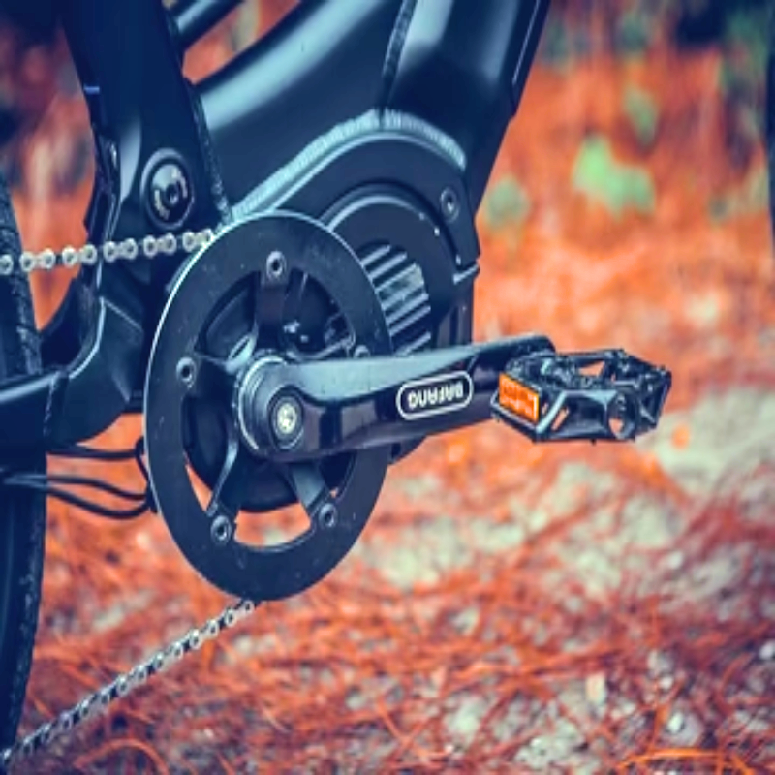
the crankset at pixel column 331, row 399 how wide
16.0 centimeters.
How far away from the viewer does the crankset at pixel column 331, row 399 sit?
108.9 centimeters.
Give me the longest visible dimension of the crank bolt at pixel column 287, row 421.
2.5 centimeters.
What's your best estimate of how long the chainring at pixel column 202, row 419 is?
18.1 centimeters.
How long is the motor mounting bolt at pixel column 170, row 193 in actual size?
3.2 centimeters.
